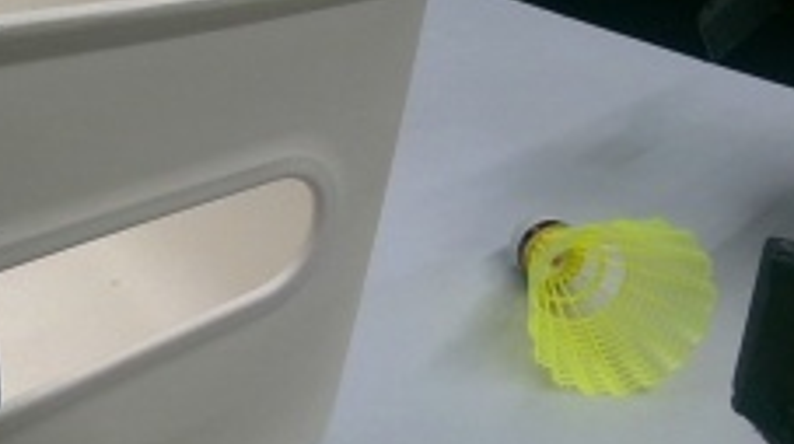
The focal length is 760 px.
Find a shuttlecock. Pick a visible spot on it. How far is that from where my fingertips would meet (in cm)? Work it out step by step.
Where the fingertips would meet: pixel (362, 264), depth ≈ 11.4 cm
Shuttlecock: pixel (620, 302), depth ≈ 28.6 cm
Ahead = object depth - fingertip depth = 28.6 - 11.4 = 17.2 cm
Right of the fingertips ≈ 11.2 cm
Down from the fingertips ≈ 2.6 cm
Distance = sqrt(ahead^2 + right^2 + down^2) = sqrt(17.2^2 + 11.2^2 + 2.6^2) = 20.7 cm
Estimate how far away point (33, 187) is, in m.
0.108
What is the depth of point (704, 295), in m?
0.269
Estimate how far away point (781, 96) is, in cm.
54.3
